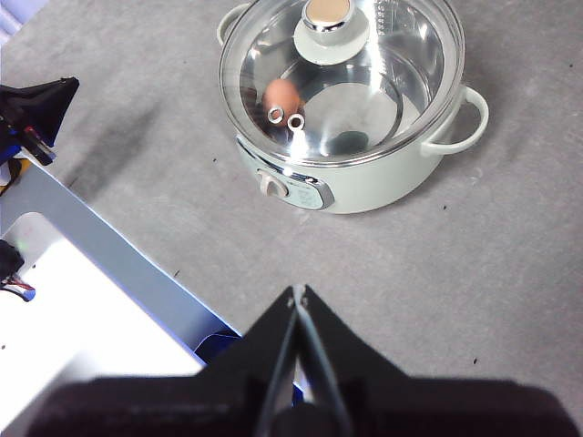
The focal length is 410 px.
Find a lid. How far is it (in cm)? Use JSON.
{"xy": [332, 82], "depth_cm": 52.7}
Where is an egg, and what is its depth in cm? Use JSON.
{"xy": [280, 95], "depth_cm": 41.4}
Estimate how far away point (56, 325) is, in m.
0.504
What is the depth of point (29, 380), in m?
0.487
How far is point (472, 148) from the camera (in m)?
0.490
